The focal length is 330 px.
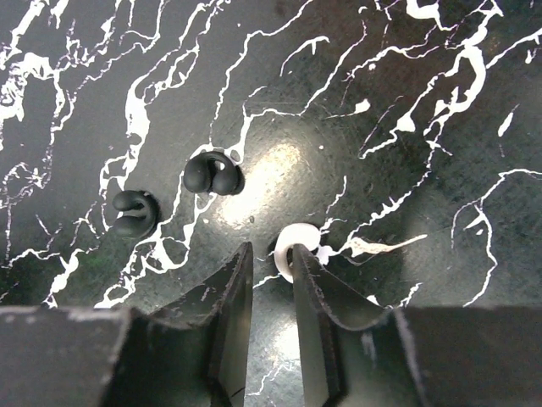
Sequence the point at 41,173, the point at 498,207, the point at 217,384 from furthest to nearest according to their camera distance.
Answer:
the point at 41,173, the point at 498,207, the point at 217,384

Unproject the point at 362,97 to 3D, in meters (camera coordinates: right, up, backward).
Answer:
(0.041, 0.050, -0.152)

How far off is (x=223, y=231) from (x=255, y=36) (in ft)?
0.327

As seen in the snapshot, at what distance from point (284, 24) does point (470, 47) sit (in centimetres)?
8.4

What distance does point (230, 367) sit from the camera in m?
0.086

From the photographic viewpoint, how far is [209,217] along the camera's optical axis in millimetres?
175

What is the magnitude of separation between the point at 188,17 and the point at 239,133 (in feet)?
0.226

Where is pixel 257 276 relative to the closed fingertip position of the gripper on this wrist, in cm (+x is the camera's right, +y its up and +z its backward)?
(-0.7, -1.6, -2.0)

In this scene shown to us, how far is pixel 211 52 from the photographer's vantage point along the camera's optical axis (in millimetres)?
171

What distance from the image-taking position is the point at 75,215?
19.8 centimetres

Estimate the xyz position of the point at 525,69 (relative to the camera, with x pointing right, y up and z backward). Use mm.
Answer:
(103, 57, -135)

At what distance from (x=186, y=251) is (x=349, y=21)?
0.140m

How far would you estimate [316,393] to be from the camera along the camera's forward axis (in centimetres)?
7.6

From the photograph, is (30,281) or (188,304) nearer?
(188,304)

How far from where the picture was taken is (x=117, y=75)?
0.613ft

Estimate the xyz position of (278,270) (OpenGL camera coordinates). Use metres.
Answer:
(0.002, -0.031, -0.166)

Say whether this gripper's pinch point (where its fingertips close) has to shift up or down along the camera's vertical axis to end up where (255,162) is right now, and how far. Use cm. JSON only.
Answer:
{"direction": "up", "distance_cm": 4.2}

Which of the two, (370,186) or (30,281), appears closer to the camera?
(370,186)

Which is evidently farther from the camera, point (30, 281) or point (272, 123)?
point (30, 281)

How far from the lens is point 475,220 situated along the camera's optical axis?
0.142 m

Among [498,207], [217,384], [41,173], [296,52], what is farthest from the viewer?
[41,173]

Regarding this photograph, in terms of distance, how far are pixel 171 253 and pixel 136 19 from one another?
131 mm

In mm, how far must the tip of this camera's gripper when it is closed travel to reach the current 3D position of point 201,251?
47

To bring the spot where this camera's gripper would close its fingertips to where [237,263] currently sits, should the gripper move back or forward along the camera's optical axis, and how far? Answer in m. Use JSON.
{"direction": "back", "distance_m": 0.032}

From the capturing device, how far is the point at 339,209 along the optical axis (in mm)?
157

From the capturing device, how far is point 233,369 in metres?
0.091

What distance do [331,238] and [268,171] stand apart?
0.148 feet
